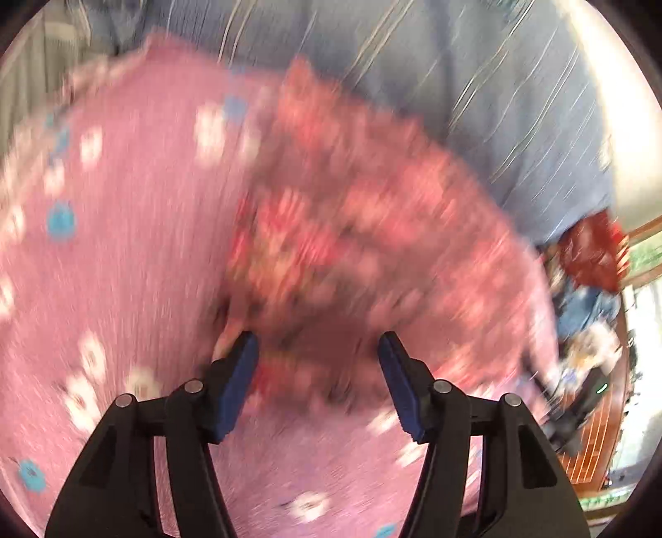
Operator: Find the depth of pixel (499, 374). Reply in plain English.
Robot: Pixel (499, 374) lies at roughly 16.7 centimetres from the camera.
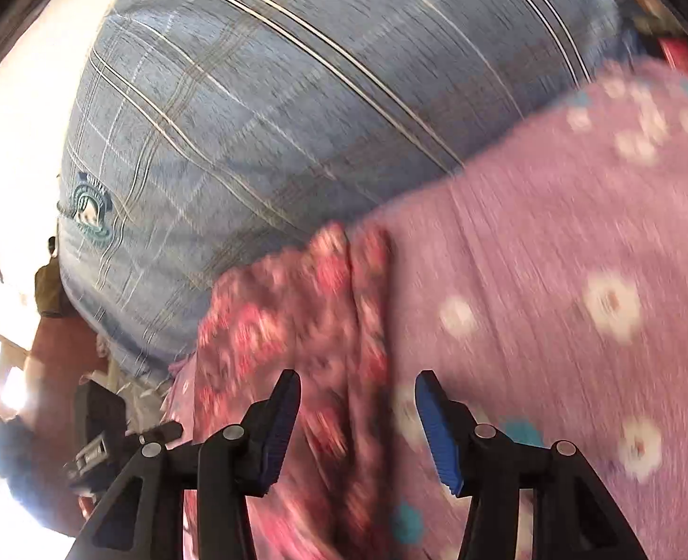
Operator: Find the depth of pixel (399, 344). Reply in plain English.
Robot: Pixel (399, 344) lies at roughly 14.8 centimetres from the camera.
